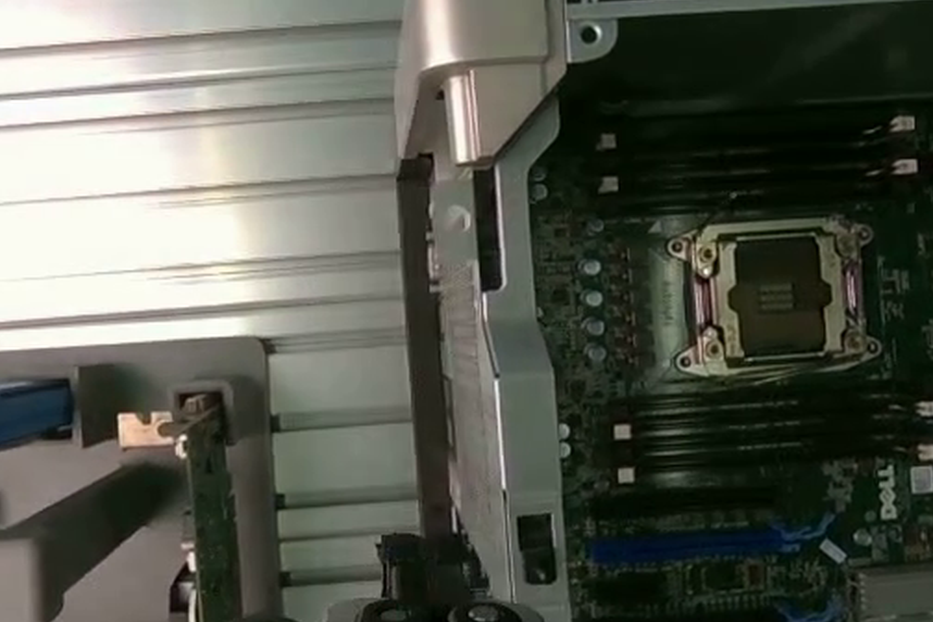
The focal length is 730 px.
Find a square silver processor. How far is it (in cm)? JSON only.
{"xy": [774, 284], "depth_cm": 35.4}
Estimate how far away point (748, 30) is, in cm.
23.3
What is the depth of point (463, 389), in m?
0.275
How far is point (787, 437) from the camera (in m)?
0.354
